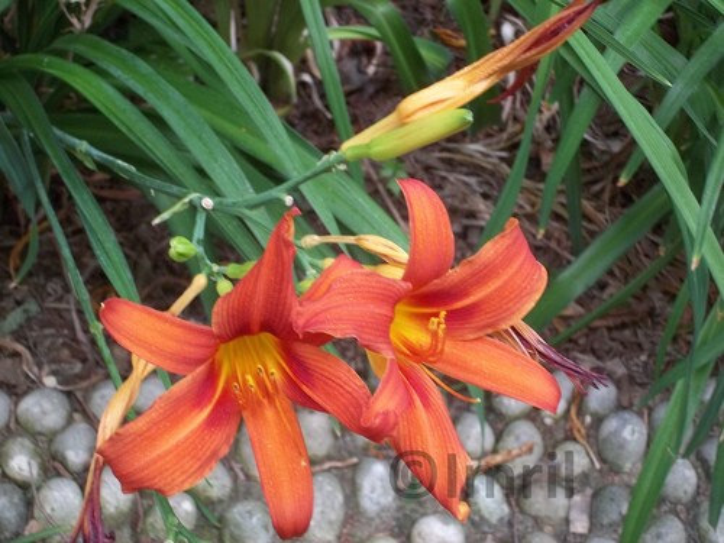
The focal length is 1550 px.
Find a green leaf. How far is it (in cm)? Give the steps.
Pixel: (600, 255)
Edge pixels: (529, 323), (665, 193)
Span in pixels = √((665 - 529)² + (323 - 193)²) = 188 px
Actual span ≈ 9.3 cm
Depth = focal length · actual span / span in pixels = 1550 · 9.3 / 188 = 76.7 cm
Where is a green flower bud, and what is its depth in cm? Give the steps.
Pixel: (411, 135)
Edge pixels: (346, 158), (471, 115)
Span in pixels = √((471 - 346)² + (158 - 115)²) = 132 px
Actual span ≈ 4.4 cm
Depth = focal length · actual span / span in pixels = 1550 · 4.4 / 132 = 51.7 cm
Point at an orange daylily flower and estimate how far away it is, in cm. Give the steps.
Pixel: (438, 333)
Edge pixels: (420, 183), (455, 516)
Span in pixels = √((455 - 420)² + (516 - 183)²) = 335 px
Actual span ≈ 10.9 cm
Depth = focal length · actual span / span in pixels = 1550 · 10.9 / 335 = 50.4 cm
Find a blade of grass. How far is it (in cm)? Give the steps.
Pixel: (73, 265)
Edge pixels: (23, 141), (119, 384)
Span in pixels = √((119 - 23)² + (384 - 141)²) = 261 px
Actual span ≈ 10.4 cm
Depth = focal length · actual span / span in pixels = 1550 · 10.4 / 261 = 61.8 cm
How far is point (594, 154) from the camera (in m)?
0.907
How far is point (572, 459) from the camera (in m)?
0.812
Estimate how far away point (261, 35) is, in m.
0.830
